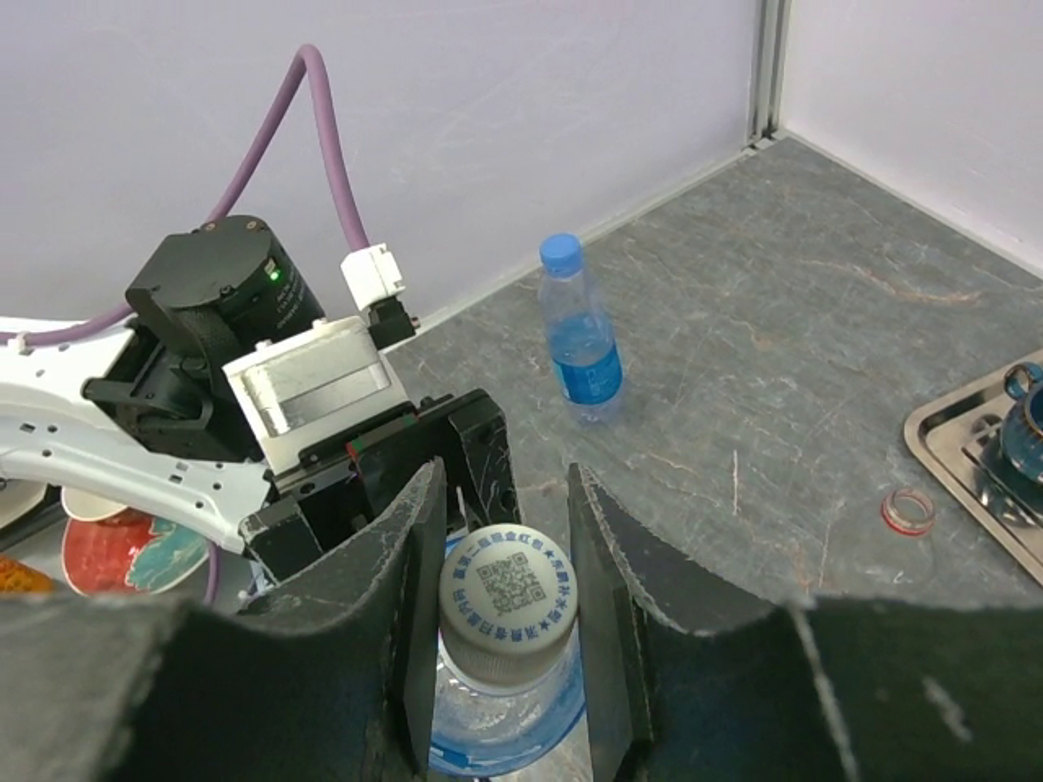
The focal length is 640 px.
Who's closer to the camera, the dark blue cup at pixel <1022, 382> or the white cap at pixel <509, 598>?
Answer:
white cap
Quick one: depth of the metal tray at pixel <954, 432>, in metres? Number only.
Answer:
0.567
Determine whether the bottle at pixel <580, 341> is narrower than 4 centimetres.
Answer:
no
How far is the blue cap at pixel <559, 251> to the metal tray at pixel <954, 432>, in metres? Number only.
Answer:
0.394
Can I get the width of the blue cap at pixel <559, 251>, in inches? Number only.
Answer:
1.3
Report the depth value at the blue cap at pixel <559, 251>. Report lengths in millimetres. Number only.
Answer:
497
